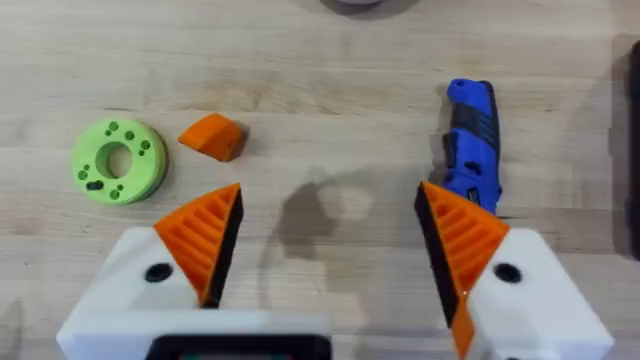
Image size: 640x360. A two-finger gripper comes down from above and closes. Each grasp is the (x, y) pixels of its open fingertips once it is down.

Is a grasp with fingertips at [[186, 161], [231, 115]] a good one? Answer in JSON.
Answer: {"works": true}

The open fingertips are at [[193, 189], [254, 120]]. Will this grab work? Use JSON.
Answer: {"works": false, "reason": "slips"}

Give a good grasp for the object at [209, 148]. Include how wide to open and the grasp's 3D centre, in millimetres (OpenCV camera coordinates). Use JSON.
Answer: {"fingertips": [[174, 168], [241, 106]], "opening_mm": 82, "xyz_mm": [-105, -34, 330]}

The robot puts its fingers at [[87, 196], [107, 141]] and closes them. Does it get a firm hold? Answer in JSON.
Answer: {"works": false, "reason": "finger_hits_object"}

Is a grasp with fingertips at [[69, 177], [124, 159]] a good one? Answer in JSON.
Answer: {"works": true}

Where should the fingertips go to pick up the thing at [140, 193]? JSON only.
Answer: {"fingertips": [[123, 160], [136, 112]]}

